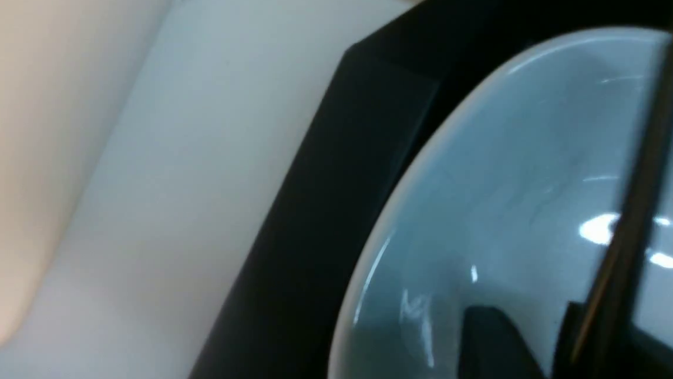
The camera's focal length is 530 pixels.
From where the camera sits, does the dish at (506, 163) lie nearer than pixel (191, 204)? yes
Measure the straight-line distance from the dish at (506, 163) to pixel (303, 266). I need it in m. 0.054 m
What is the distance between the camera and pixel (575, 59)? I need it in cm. 11.6 cm
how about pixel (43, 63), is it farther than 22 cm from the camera no
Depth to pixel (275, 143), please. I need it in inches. 6.3 in
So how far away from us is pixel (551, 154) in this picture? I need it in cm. 12.5 cm
